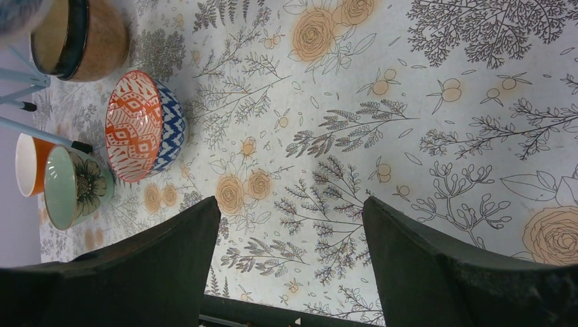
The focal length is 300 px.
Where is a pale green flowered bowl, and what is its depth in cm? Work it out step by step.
Pixel: (79, 184)
Edge pixels: (79, 152), (79, 222)
Apparent span = 222 - 152 = 70 px
Real span: about 9.5 cm
Depth = focal length * real span / apparent span = 300 * 9.5 / 70 = 40.7 cm
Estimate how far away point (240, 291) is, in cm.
29.7
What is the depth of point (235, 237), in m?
0.300
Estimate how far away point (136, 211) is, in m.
0.410
